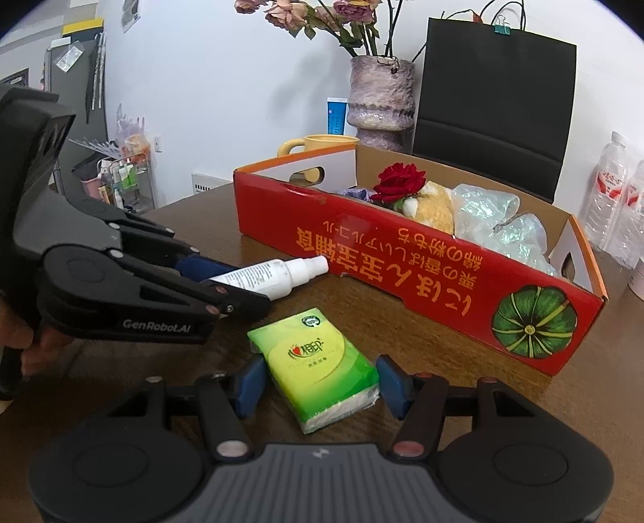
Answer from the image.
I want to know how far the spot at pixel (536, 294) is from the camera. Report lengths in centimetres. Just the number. 14.7
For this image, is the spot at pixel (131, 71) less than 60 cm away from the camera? no
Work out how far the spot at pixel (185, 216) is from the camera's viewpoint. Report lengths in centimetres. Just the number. 35.9
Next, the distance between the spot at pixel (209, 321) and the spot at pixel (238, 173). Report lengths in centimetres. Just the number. 18.7
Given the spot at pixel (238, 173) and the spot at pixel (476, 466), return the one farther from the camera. spot at pixel (238, 173)
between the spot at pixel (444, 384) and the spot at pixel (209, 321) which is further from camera spot at pixel (209, 321)
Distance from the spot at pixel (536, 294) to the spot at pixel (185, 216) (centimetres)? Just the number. 38.9
